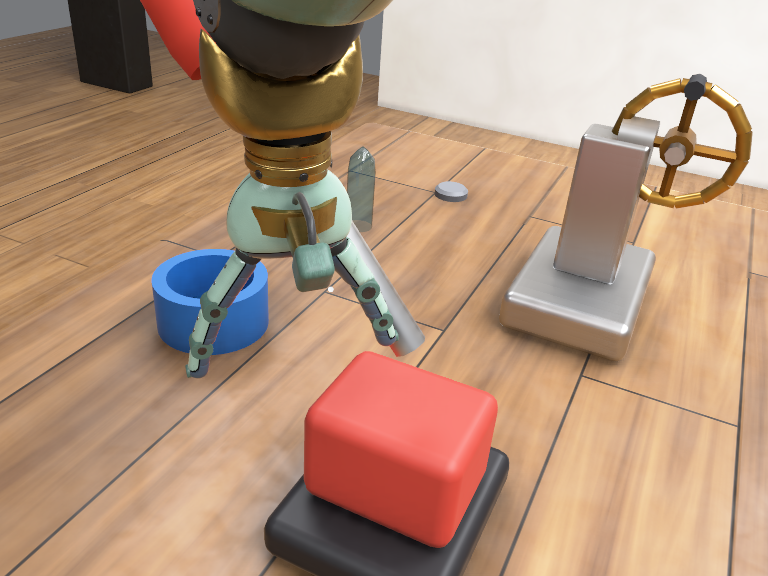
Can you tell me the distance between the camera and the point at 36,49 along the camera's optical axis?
14.016ft

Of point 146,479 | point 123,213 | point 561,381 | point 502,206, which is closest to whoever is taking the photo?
point 146,479

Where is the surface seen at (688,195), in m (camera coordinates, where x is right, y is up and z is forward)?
(0.271, 0.082, 0.622)

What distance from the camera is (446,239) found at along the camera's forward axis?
82.2 centimetres

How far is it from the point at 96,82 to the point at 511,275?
11.664 ft

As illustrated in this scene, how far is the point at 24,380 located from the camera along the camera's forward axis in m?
0.561

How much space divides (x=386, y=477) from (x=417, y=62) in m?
3.412

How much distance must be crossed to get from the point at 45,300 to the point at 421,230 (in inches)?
60.51

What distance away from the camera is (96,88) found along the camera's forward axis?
3695mm

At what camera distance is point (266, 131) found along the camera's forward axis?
27.5 centimetres

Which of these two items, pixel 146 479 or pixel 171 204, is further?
pixel 171 204

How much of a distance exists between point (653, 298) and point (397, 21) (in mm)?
3094

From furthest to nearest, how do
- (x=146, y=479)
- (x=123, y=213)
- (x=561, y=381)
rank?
(x=123, y=213), (x=561, y=381), (x=146, y=479)

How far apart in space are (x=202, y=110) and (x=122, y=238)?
138.1 cm

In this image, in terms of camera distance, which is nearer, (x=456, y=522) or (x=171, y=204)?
(x=456, y=522)

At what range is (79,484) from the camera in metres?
0.475

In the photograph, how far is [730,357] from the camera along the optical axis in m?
0.656

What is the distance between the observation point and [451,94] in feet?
11.686

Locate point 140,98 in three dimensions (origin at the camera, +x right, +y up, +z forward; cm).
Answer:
(-125.2, 97.5, 360.3)

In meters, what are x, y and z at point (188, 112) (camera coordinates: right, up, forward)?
(-0.968, 0.869, 3.467)

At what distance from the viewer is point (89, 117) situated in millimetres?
3308

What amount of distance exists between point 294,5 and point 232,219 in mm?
110

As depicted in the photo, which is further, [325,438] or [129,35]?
[129,35]
